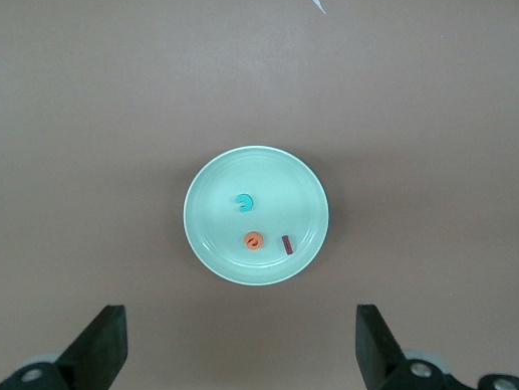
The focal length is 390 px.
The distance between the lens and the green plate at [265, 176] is 21.1 inches.
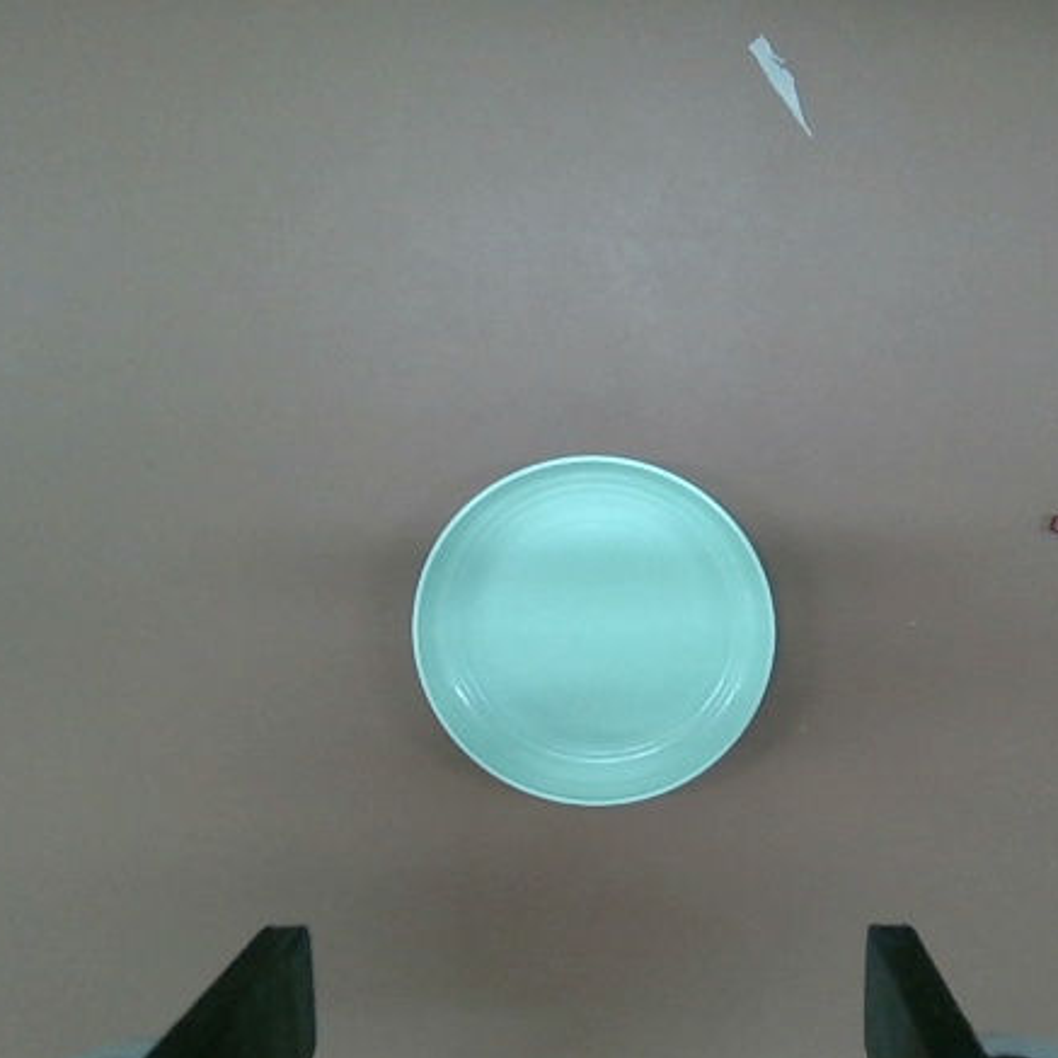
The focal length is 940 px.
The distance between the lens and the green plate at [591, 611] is 20.7 inches.
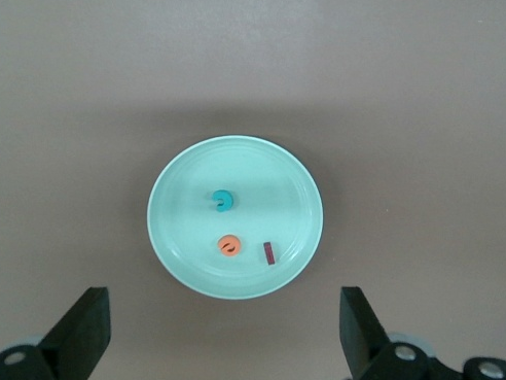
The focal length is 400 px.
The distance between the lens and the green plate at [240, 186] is 18.0 inches.
